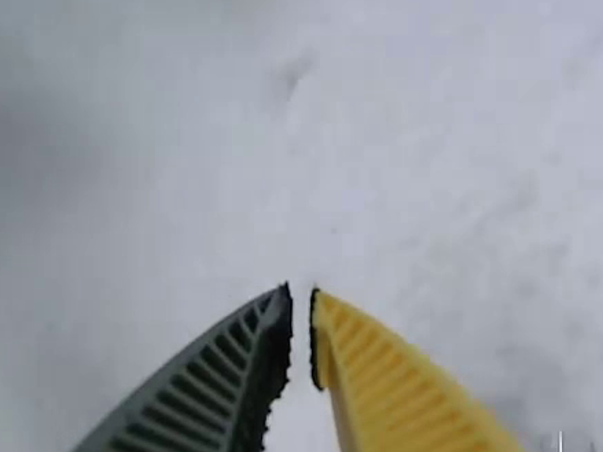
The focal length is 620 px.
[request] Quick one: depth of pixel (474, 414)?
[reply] around 96mm
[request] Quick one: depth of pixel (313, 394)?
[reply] around 215mm
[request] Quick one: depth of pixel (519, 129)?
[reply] around 187mm
